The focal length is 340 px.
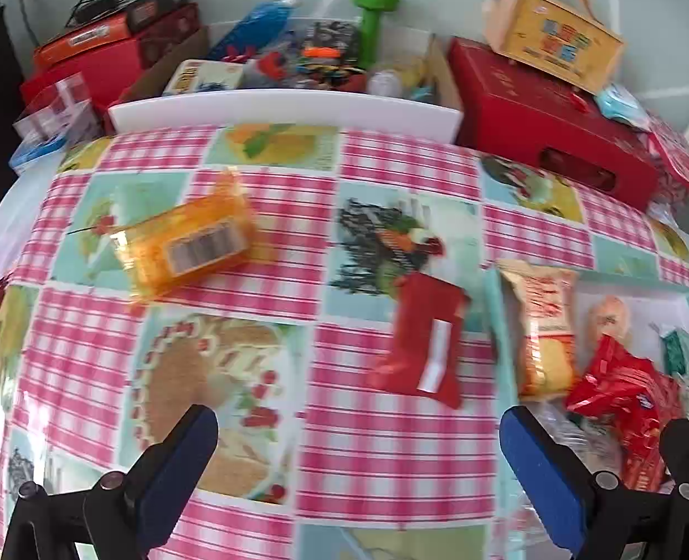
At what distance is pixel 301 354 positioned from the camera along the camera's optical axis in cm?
20.9

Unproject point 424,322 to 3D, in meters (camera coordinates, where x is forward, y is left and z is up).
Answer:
(0.200, -0.048, -0.025)

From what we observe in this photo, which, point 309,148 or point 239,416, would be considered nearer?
point 239,416

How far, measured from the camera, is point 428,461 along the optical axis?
0.588 feet

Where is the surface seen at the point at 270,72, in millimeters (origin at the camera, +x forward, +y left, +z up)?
(414, 107, 298)

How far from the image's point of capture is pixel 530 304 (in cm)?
19.4

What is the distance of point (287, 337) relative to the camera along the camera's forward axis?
0.214 meters

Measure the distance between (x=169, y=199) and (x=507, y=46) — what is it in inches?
19.74

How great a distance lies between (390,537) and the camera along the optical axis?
0.153 metres

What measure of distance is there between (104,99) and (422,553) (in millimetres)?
670

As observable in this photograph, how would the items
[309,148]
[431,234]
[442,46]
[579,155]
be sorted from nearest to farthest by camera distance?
[431,234]
[309,148]
[579,155]
[442,46]

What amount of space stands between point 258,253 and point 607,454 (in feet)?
0.959

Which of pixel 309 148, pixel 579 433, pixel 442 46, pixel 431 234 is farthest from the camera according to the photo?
pixel 442 46

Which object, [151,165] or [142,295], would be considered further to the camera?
[151,165]

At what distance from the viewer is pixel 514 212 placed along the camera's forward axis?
0.897 ft

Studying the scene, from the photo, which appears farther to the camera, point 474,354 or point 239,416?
point 474,354

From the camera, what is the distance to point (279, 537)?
15.0cm

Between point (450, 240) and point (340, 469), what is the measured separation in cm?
18.5

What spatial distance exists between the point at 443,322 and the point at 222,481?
16.5cm

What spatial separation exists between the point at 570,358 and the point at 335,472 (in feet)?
0.524

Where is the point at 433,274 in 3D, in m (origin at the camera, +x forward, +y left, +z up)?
(0.246, -0.066, 0.005)

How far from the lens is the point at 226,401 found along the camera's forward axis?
189 millimetres

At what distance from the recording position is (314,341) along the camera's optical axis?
214mm
